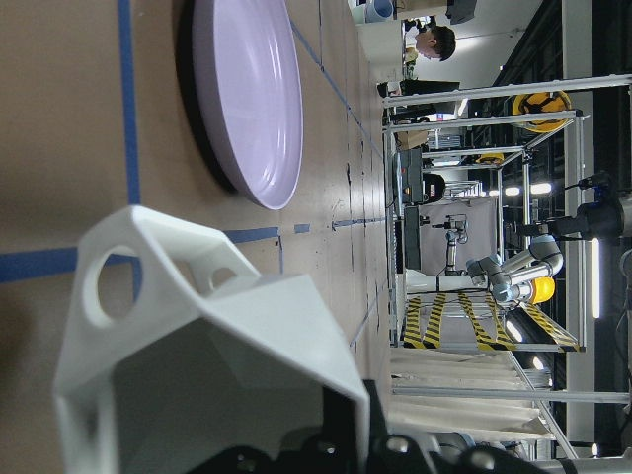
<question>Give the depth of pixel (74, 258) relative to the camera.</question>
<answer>188 millimeters</answer>
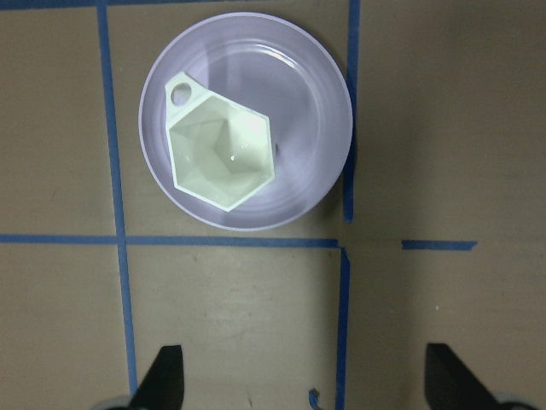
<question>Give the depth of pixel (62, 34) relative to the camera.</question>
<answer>412 millimeters</answer>
